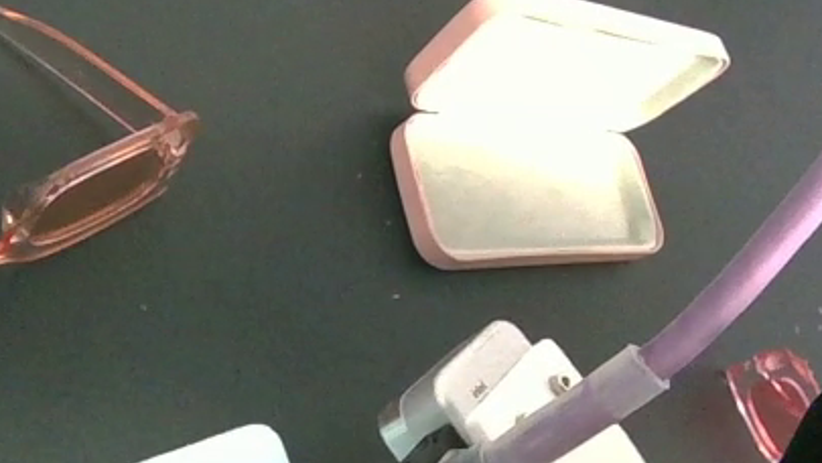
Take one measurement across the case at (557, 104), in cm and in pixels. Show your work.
True span ~ 11.5 cm
Edges: (516, 265), (584, 0)
Span in pixels = sqrt((584 - 516)**2 + (265 - 0)**2) = 274 px
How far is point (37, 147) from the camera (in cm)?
26.2
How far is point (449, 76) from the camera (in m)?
0.33
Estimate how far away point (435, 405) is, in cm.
16.7
